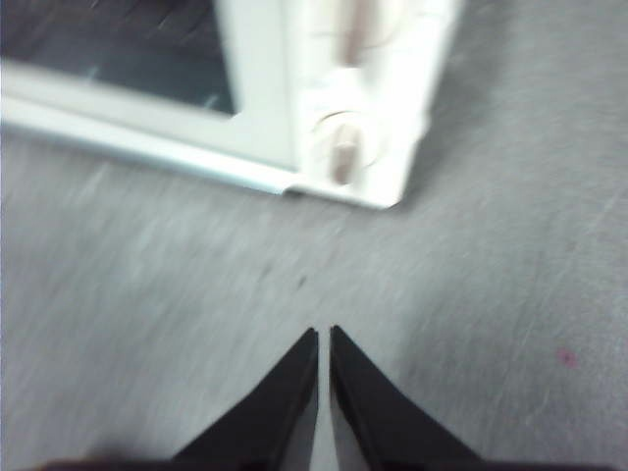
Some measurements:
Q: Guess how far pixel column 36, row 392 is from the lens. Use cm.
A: about 24.1 centimetres
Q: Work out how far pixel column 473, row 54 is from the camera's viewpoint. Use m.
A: about 0.399 metres
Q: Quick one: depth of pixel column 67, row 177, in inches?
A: about 12.7 inches
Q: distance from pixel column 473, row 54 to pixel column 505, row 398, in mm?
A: about 299 millimetres
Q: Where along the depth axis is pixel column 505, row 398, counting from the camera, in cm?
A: about 24.0 centimetres
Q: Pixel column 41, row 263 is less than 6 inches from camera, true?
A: no
